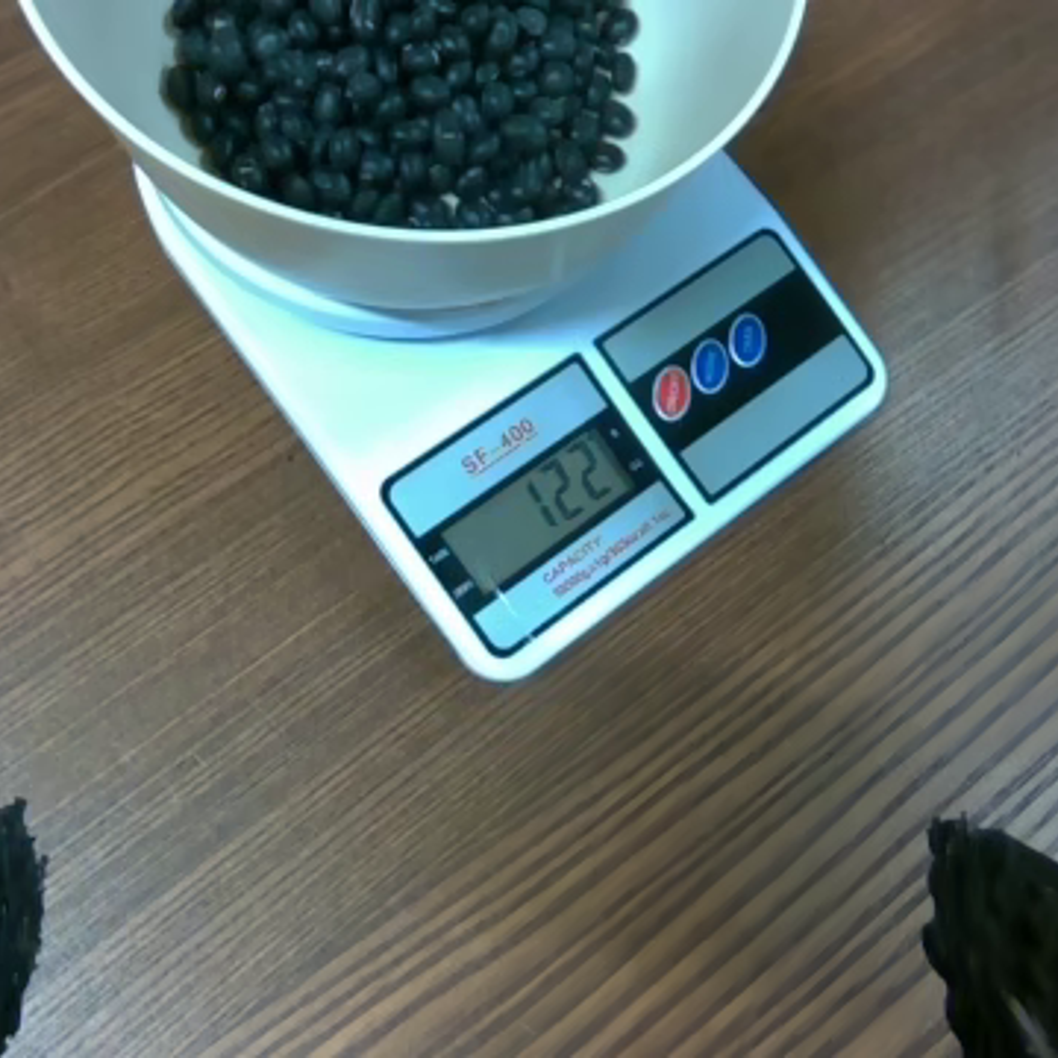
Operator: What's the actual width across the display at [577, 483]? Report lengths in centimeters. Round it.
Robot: 2
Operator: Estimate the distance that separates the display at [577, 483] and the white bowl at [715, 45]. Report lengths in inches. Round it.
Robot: 4
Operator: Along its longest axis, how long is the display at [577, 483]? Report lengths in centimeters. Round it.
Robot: 5
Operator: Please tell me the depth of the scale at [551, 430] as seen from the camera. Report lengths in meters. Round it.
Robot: 0.26
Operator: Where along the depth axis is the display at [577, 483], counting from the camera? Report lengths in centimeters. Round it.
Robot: 26
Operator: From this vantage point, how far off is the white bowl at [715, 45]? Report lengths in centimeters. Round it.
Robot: 23
